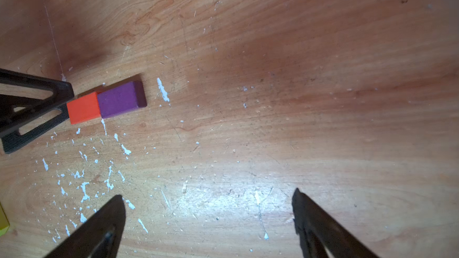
Prompt: fingertips—the purple block at (124, 98) distance (cm)? Round it. Leave out the unit.
Response: 15

Prompt: What is the distance that the fingertips are from the orange-red block at (84, 111) (cm)? Round it. Leave out the unit.
Response: 21

